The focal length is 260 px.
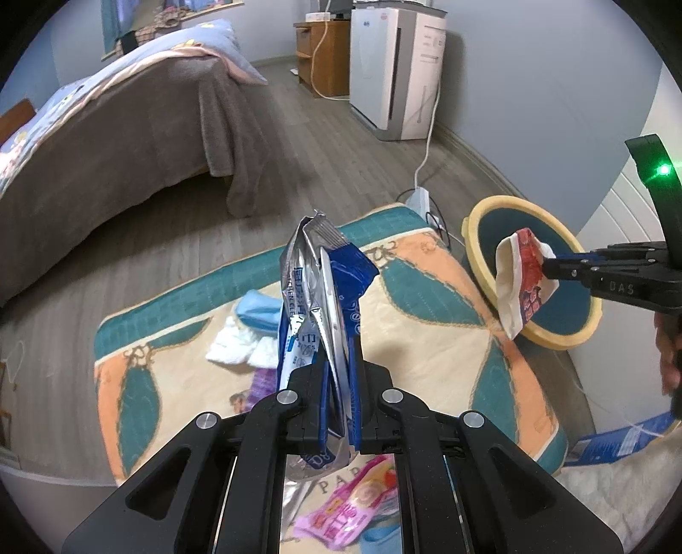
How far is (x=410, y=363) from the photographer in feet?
0.830

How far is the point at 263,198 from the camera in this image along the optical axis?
73.4cm

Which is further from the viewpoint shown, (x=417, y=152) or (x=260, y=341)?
(x=417, y=152)

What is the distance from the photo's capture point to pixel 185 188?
77.7 centimetres

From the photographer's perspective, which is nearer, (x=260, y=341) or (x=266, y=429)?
(x=266, y=429)

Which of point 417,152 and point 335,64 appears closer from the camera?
point 417,152

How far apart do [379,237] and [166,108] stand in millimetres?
574

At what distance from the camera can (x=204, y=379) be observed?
0.787 ft

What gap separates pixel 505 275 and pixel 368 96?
40.50 inches

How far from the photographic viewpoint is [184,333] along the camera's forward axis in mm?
260

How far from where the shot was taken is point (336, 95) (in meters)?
1.256

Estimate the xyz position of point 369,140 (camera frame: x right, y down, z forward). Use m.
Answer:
(0.111, -0.564, 0.940)

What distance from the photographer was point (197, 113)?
44.1 centimetres

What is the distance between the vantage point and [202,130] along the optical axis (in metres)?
0.464

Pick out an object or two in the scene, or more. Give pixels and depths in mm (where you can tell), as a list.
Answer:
- white appliance (397,68): 675 mm
- grey wood floor (324,154): 872 mm
- bin (482,217): 334 mm
- grey blanket (128,141)

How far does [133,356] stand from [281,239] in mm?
467

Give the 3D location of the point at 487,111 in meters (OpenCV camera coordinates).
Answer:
(0.505, -0.589, 0.663)

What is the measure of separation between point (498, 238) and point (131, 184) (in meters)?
0.860
